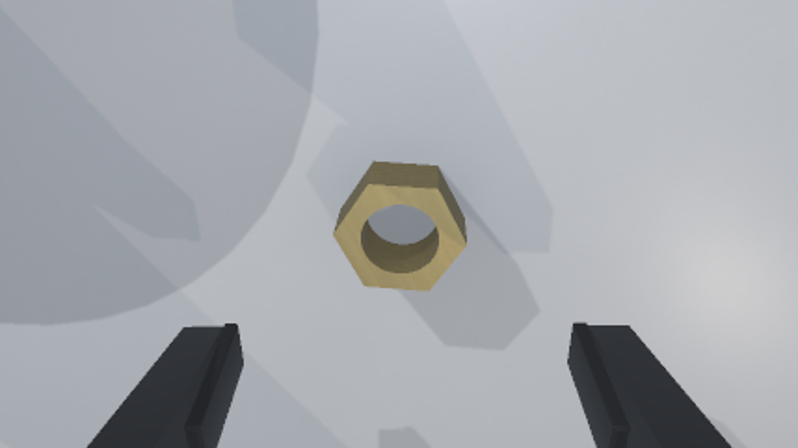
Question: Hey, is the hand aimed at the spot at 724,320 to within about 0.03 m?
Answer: No.

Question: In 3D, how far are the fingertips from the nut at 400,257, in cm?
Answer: 1.6 cm.

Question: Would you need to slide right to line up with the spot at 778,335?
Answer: Yes.

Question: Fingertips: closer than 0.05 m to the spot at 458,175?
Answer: Yes.

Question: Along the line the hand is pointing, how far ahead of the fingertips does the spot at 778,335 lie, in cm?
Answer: 1.5 cm.

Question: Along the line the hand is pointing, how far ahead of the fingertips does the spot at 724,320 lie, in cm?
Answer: 1.6 cm.

